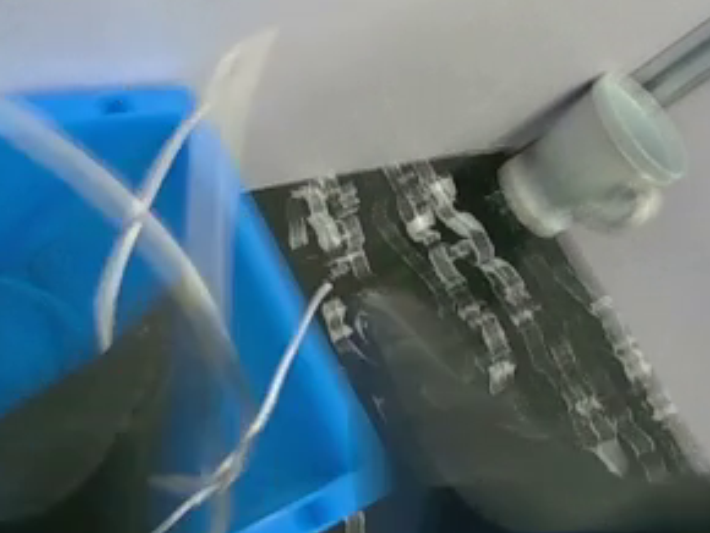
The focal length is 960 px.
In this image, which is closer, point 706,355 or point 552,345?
point 552,345

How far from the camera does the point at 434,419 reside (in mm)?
94

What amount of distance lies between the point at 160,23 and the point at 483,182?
41.2 centimetres

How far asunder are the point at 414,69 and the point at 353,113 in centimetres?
3.8

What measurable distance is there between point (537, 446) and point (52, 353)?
306mm

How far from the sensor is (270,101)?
0.397m

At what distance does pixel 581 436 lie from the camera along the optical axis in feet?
1.973

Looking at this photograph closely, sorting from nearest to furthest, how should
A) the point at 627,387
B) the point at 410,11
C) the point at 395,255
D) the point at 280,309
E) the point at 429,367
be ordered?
the point at 429,367 < the point at 280,309 < the point at 410,11 < the point at 395,255 < the point at 627,387

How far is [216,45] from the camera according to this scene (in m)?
0.322

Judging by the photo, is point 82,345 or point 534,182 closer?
point 82,345

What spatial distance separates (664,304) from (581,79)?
198 millimetres

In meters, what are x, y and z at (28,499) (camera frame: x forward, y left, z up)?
(0.069, 0.024, -0.017)

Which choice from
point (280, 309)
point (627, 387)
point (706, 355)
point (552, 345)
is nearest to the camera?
point (280, 309)

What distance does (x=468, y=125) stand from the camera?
0.610 metres

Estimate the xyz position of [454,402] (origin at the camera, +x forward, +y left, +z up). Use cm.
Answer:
(9.9, -1.0, -1.3)

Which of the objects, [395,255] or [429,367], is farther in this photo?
[395,255]

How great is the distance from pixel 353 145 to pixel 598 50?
7.11 inches

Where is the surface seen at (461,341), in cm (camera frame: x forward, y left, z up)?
(56.4, -6.0, -4.2)

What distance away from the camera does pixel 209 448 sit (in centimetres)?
31.2

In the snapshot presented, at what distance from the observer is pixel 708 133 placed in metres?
0.700

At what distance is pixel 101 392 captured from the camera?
0.320ft

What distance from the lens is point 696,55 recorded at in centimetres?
68.1

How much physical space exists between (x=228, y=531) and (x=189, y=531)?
11 millimetres
